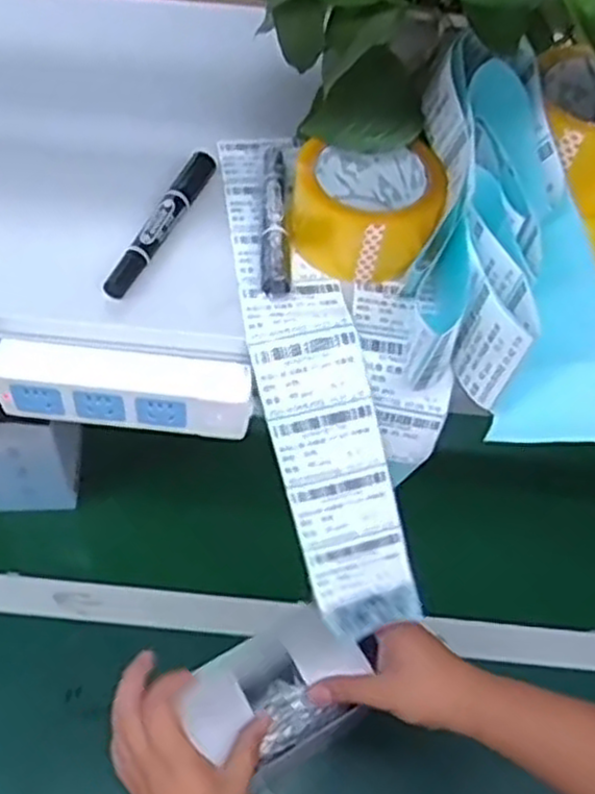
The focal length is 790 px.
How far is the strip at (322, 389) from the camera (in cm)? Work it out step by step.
Edges: (250, 139), (373, 633)
Actual size across the line of sight: about 35.9 cm
Size in pixels = sqrt((373 - 250)^2 + (633 - 139)^2) = 509 px
Distance from the camera = focal length * actual size / size in pixels = 790 * 35.9 / 509 = 55.7 cm
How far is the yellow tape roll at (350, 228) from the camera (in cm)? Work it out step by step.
Edges: (288, 211), (444, 210)
Actual size across the line of sight: about 10.8 cm
Size in pixels = sqrt((444 - 288)^2 + (211 - 210)^2) = 156 px
Distance from the camera = focal length * actual size / size in pixels = 790 * 10.8 / 156 = 54.7 cm
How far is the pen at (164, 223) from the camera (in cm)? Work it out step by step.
Edges: (209, 154), (109, 297)
Actual size across the line of sight: about 12.3 cm
Size in pixels = sqrt((209 - 109)^2 + (297 - 154)^2) = 174 px
Distance from the camera = focal length * actual size / size in pixels = 790 * 12.3 / 174 = 55.8 cm
